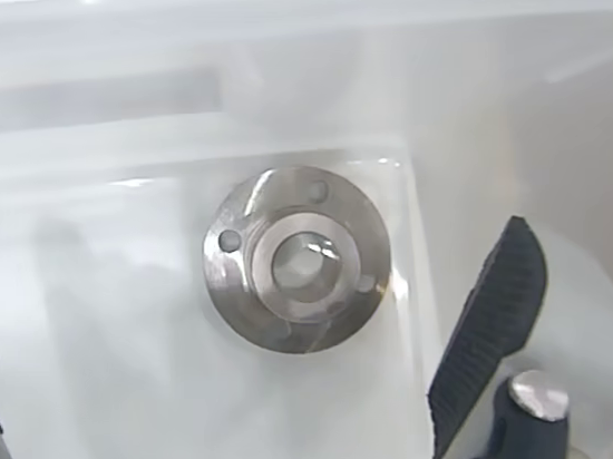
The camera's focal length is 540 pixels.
How wide does the hand have to open to take the round metal flange near (x=295, y=245) (centimetres)? Round it. Digits only.
Answer: 6
From where this photo was taken, how far away is the round metal flange near (x=295, y=245) (centimetres)? Round it. Digits only.
Answer: 17
